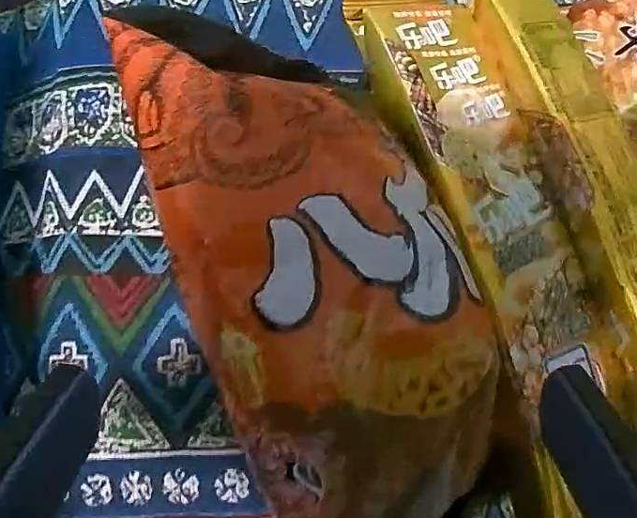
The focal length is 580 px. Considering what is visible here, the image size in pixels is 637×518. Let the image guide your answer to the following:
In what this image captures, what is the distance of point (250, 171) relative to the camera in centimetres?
12.4

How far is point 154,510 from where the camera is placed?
0.170m

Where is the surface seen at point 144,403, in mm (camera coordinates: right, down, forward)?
(-55, 47, 175)

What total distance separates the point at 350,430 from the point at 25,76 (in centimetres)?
17.9

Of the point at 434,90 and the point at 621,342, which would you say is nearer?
the point at 621,342

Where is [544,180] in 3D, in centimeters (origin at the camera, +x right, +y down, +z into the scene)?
(6.9, -2.3, 16.4)

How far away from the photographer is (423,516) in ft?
0.401

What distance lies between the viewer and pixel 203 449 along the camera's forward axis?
0.178 m

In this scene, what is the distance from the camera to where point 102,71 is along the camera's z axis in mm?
189

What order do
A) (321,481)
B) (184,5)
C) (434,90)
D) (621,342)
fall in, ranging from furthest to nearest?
(184,5)
(434,90)
(621,342)
(321,481)

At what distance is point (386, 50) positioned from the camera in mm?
173

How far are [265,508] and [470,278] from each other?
104 mm

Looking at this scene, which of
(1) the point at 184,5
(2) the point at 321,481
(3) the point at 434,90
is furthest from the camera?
(1) the point at 184,5

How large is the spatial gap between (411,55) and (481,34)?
0.026m

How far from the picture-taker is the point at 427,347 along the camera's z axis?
127mm

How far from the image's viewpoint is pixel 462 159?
6.41 inches

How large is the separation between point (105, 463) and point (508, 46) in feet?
0.607

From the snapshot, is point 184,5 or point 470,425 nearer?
point 470,425

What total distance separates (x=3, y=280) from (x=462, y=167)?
16.0cm

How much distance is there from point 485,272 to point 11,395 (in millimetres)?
159

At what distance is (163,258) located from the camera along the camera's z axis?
18.6 centimetres

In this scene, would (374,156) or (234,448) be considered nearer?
(374,156)

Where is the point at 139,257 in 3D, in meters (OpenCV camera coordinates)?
(-0.059, 0.000, 0.183)
